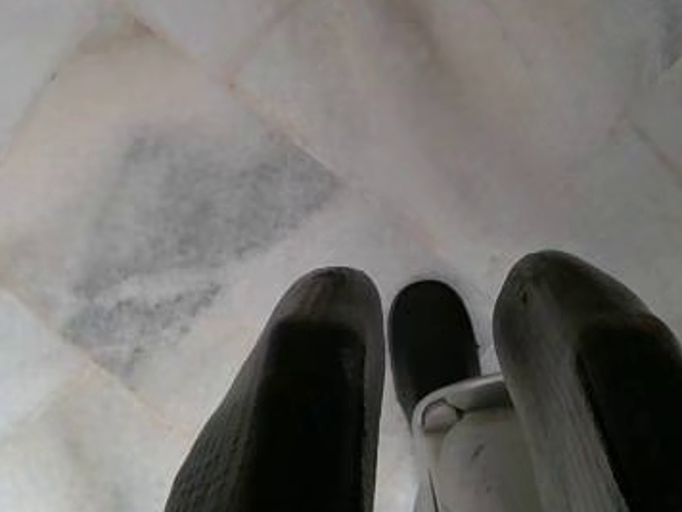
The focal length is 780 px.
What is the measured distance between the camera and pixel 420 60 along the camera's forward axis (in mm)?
659

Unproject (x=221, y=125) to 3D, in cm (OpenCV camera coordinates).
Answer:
(-10.3, -11.2, 66.8)

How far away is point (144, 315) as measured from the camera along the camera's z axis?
66.9 cm

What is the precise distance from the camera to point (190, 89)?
2.200 ft

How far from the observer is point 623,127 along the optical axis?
0.649 m

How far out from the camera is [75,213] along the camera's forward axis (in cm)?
67.6

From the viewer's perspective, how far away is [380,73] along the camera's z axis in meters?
0.660

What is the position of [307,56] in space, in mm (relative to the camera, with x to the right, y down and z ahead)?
(-29, -172, 664)

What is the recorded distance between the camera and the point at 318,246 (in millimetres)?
659

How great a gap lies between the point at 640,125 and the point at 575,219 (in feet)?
0.327

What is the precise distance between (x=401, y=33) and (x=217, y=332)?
30.0cm

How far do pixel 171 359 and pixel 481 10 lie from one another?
0.400 meters

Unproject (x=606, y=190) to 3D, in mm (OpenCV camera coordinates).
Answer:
(226, -56, 648)

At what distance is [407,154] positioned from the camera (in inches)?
25.86

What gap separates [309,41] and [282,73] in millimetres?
37

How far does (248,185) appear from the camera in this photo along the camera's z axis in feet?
2.180

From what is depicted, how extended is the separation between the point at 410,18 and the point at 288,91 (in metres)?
0.123

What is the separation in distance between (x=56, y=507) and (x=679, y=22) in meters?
0.677
